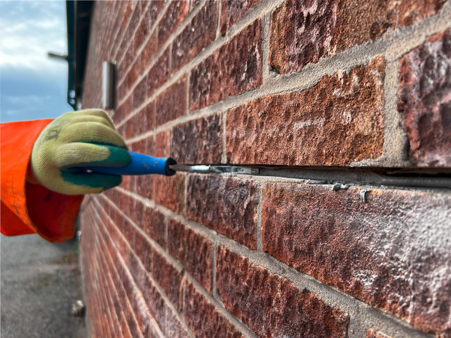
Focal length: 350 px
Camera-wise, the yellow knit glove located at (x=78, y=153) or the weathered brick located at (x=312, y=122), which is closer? the weathered brick
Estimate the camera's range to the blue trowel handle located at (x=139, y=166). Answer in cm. 44.2 cm
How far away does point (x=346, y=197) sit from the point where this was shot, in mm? 249 mm
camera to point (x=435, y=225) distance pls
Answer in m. 0.207 m
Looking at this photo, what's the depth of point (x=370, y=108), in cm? 23.4 cm
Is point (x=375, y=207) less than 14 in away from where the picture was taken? yes
